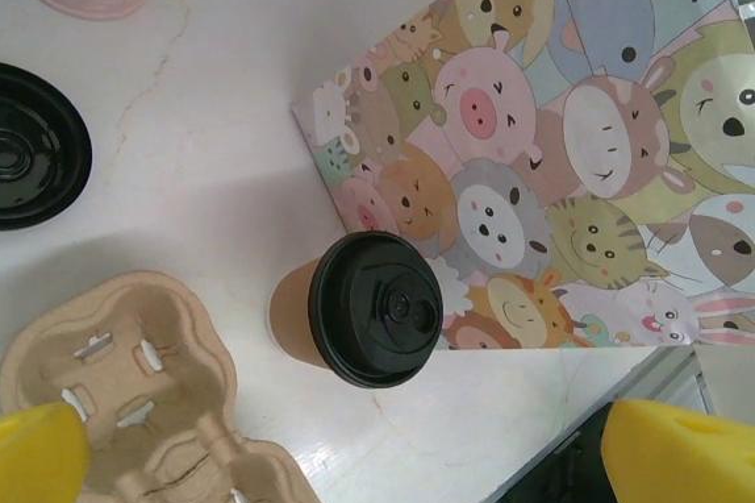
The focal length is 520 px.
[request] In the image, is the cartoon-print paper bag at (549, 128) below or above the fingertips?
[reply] Above
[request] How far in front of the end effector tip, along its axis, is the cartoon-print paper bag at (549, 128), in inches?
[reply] Approximately 6.8 in
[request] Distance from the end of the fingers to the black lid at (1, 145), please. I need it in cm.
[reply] Approximately 27.2 cm
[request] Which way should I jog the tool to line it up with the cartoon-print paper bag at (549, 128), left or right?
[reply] Right
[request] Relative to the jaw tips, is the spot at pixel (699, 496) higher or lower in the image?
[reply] Lower
